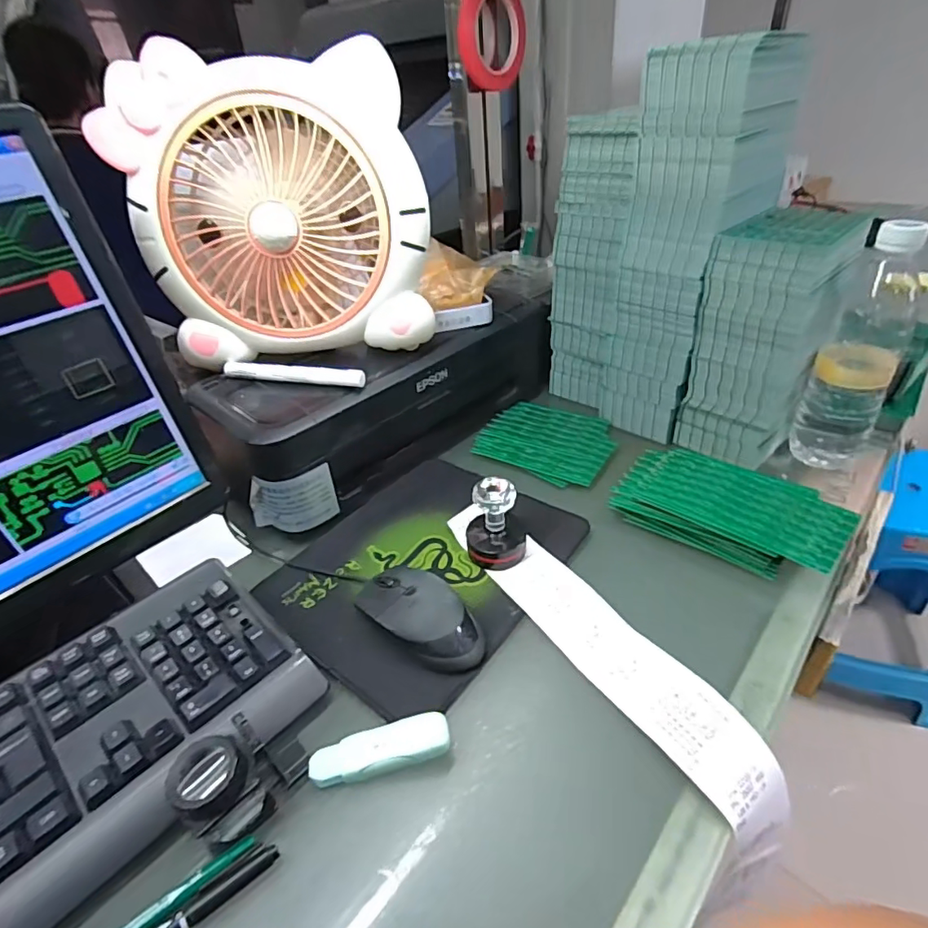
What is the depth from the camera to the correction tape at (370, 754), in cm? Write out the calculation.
Edge pixels: (308, 772), (449, 729)
Physical size across the line of sight ≈ 9.4 cm
Size in the image = √((449 − 308)² + (772 − 729)²) = 147 px
Focal length ≈ 530 px
Distance = focal length × physical size / size in the image = 530 × 9.4 / 147 = 33.9 cm
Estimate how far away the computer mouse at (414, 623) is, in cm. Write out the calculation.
Edge pixels: (375, 576), (482, 662)
Physical size across the line of sight ≈ 10.6 cm
Size in the image = √((482 − 375)² + (662 − 576)²) = 137 px
Distance = focal length × physical size / size in the image = 530 × 10.6 / 137 = 41.0 cm
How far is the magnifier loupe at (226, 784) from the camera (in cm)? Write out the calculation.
Edge pixels: (191, 744), (244, 836)
Physical size across the line of sight ≈ 6.1 cm
Size in the image = √((244 − 191)² + (836 − 744)²) = 106 px
Distance = focal length × physical size / size in the image = 530 × 6.1 / 106 = 30.5 cm
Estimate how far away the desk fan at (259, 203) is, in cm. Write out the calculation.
Edge pixels: (90, 147), (411, 147)
Physical size across the line of sight ≈ 29.1 cm
Size in the image = 411 − 90 = 321 px
Distance = focal length × physical size / size in the image = 530 × 29.1 / 321 = 48.0 cm
